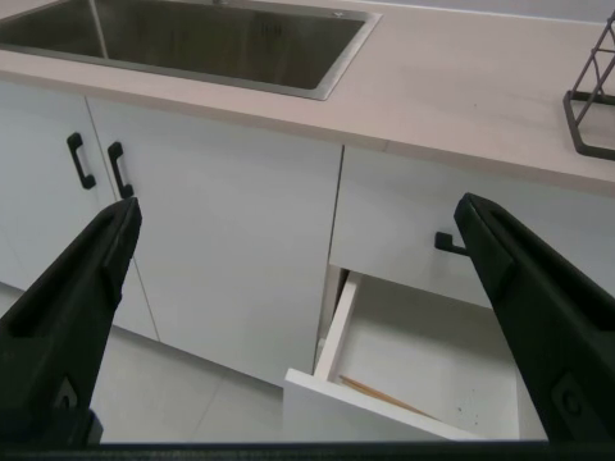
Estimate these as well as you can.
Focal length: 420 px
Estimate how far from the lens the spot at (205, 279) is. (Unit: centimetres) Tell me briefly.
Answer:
The z-distance from the camera to the spot at (205, 279) is 77.3 centimetres.
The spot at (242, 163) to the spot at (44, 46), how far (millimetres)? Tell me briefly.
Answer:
The spot at (242, 163) and the spot at (44, 46) are 599 millimetres apart.
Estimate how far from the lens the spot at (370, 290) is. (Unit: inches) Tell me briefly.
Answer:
The spot at (370, 290) is at a depth of 33.1 inches.
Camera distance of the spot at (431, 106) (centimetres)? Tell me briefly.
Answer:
The estimated depth of the spot at (431, 106) from the camera is 55.7 centimetres.
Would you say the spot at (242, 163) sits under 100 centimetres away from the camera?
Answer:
Yes
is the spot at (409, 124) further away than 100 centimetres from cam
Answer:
No
